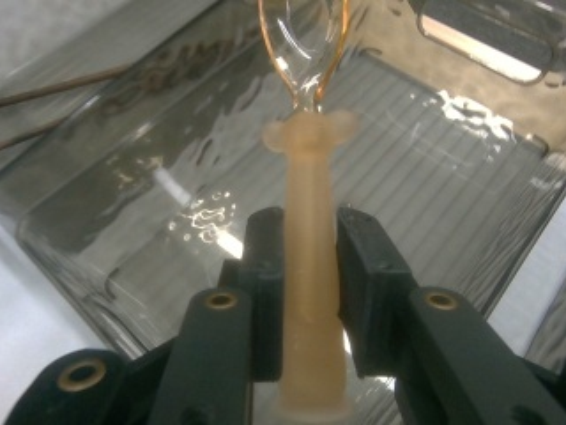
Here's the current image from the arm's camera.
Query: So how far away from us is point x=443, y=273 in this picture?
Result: 21.5 cm
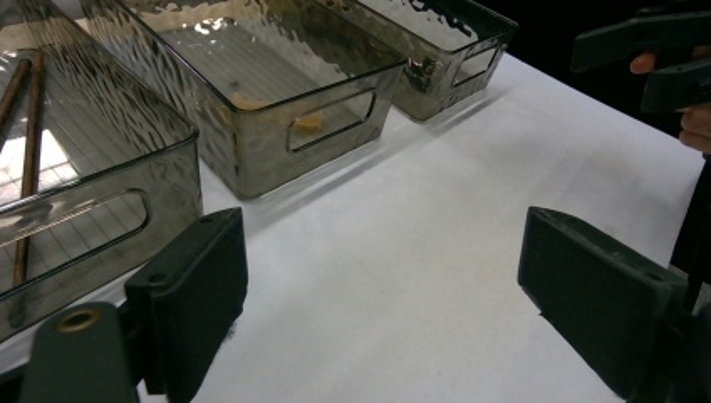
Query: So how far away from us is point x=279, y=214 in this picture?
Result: 25.5 cm
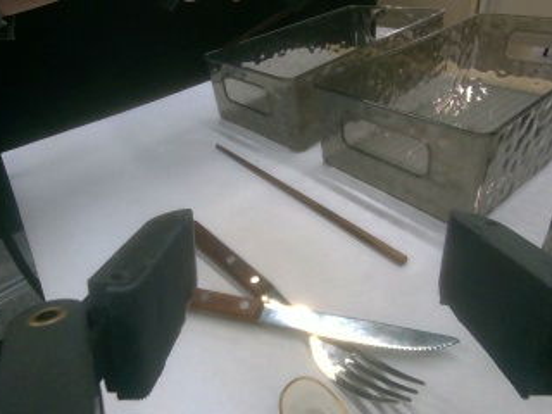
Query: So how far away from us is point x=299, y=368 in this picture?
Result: 20.1 cm
